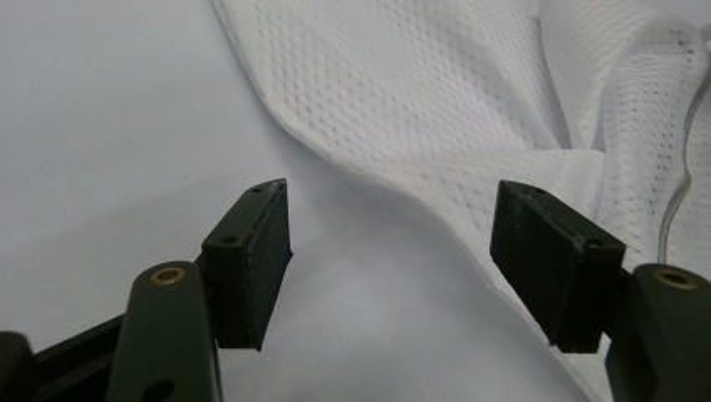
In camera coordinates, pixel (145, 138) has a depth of 14 cm.
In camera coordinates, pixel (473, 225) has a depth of 16 cm.
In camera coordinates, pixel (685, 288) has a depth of 6 cm.
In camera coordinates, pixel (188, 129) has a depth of 15 cm.
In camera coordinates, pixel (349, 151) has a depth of 16 cm.
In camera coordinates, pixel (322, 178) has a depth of 15 cm.
